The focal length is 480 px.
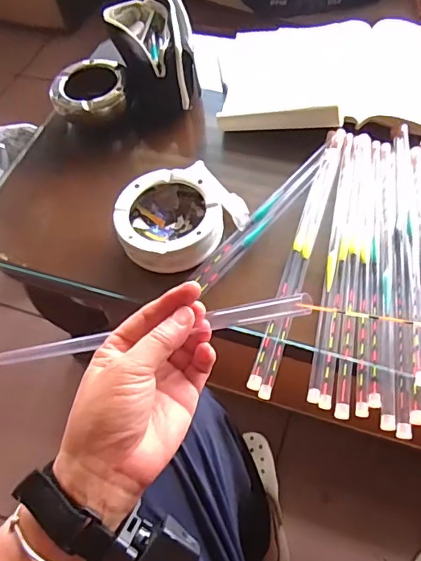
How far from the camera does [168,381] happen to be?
1.140 feet

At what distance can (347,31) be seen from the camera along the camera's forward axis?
2.820ft

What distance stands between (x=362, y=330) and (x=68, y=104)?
1.875 ft

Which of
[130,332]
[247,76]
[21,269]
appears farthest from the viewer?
[247,76]

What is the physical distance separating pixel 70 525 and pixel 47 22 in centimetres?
175.6

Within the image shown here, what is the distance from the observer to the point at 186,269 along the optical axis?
2.056 feet

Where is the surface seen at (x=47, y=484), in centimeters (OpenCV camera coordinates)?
(-9.7, 12.2, 28.8)

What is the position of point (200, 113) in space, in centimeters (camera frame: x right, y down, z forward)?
(-1.6, -28.7, 82.0)

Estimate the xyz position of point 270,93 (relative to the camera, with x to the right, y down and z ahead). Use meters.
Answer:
(0.103, -0.322, 0.817)

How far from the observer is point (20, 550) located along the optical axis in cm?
28.3

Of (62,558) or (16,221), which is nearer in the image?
(62,558)

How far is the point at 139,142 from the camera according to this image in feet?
2.81

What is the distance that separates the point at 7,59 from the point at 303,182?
1.43 m

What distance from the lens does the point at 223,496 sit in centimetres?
50.0

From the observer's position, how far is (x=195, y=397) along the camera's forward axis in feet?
1.15

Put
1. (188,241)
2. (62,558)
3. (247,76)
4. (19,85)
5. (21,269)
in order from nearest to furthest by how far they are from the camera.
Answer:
(62,558)
(188,241)
(21,269)
(247,76)
(19,85)

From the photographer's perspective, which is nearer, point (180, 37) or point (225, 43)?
point (180, 37)

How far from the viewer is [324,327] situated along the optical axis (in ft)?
1.88

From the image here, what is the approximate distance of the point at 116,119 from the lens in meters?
0.81

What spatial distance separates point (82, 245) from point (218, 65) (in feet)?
1.36

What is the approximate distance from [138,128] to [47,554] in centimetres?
69.7

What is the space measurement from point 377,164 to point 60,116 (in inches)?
20.53

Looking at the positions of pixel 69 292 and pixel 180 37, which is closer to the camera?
pixel 180 37
